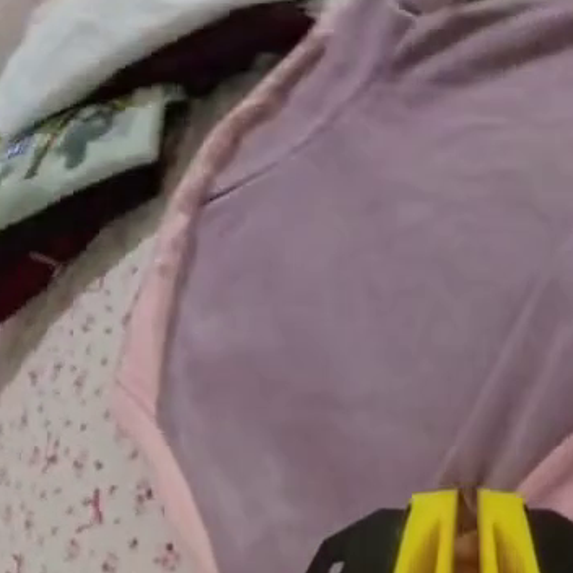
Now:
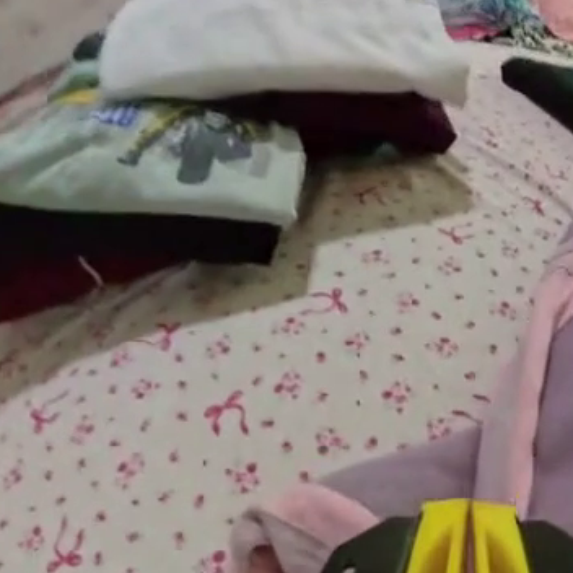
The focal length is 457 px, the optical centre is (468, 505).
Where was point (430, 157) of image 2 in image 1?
[300, 41]
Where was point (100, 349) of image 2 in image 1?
[65, 308]
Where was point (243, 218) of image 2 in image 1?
[118, 172]
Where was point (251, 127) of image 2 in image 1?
[118, 102]
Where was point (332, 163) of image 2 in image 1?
[219, 89]
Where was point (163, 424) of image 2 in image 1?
[101, 340]
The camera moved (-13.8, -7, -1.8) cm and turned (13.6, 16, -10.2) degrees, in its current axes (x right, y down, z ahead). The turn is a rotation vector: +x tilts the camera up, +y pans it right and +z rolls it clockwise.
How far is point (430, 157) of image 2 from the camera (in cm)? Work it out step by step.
Match in image 1: (300, 41)
Lens distortion: too large to triangulate
Depth ≈ 35.9 cm
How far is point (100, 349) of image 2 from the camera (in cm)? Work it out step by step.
Match in image 1: (65, 308)
Lens distortion: too large to triangulate
Depth ≈ 23.2 cm
